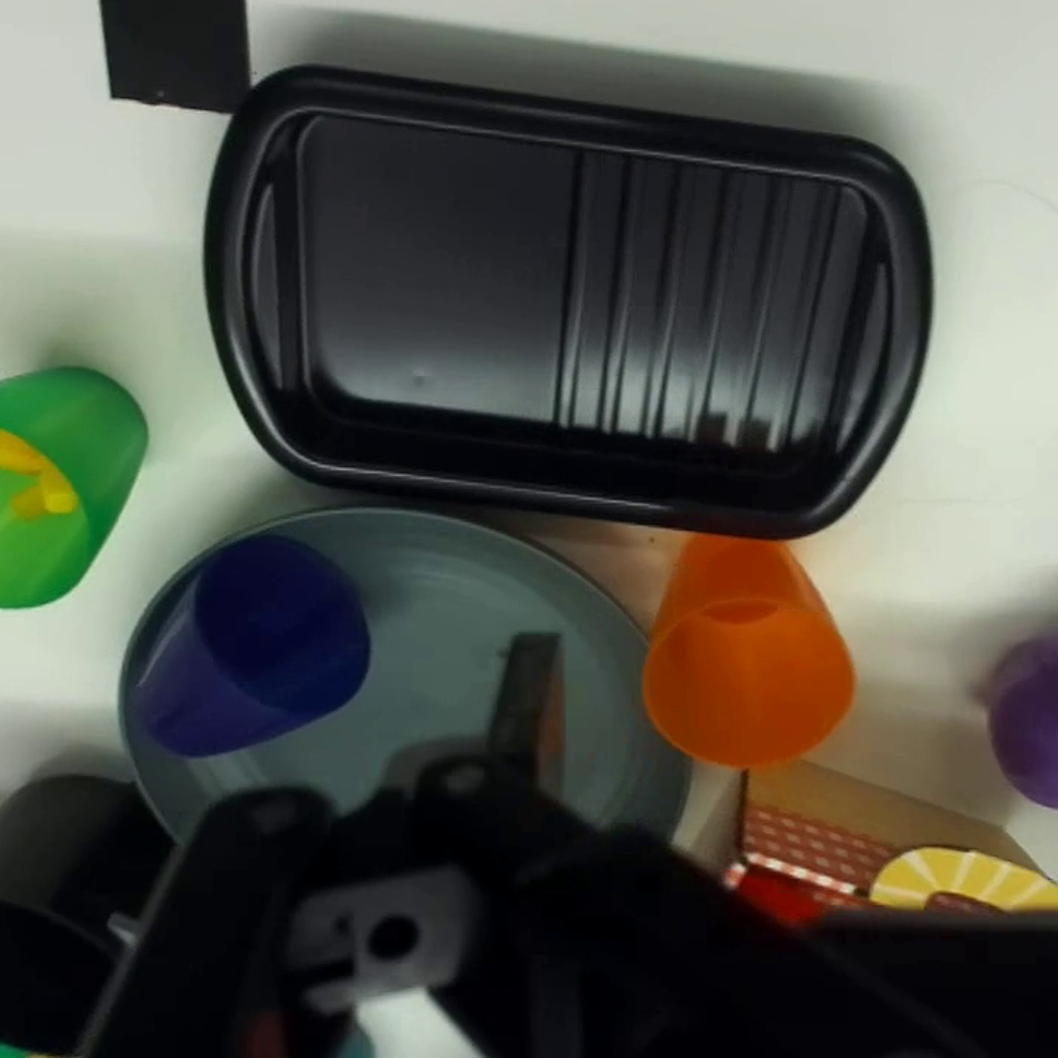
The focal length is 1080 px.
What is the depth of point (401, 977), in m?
0.12
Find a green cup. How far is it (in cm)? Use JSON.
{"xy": [3, 485], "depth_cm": 42.2}
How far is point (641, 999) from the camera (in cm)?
8.4
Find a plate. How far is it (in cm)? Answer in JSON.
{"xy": [444, 601], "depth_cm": 47.4}
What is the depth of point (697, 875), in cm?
9.3
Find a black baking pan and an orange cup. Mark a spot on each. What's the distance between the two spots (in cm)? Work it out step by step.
Black baking pan: pixel (565, 296), depth ≈ 40.7 cm
Orange cup: pixel (745, 663), depth ≈ 45.8 cm
Offset in the image plane ≈ 16.2 cm
Depth offset = 45.8 − 40.7 = 5.1 cm
Straight-line distance = √(offset in the image plane² + depth offset²) = √(16.2² + 5.1²) = 17.0 cm
